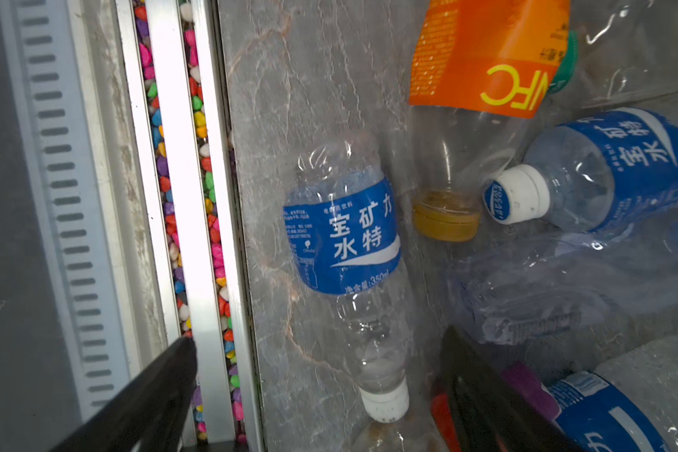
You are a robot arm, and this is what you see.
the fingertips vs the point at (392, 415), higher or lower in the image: Higher.
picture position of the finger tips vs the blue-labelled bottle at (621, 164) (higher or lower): Lower.
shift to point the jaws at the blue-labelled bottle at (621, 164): Right by 157 millimeters / up by 31 millimeters.
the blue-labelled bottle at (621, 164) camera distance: 148 millimeters.
